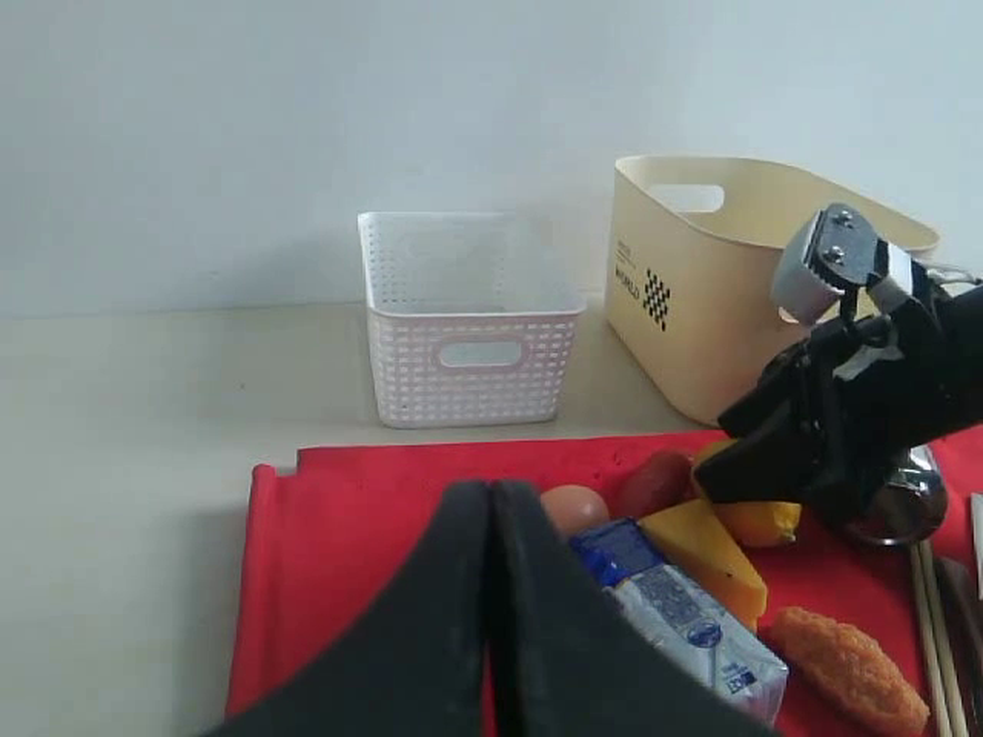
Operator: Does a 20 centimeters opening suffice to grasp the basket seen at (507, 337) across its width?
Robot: Yes.
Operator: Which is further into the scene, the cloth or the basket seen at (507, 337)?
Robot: basket
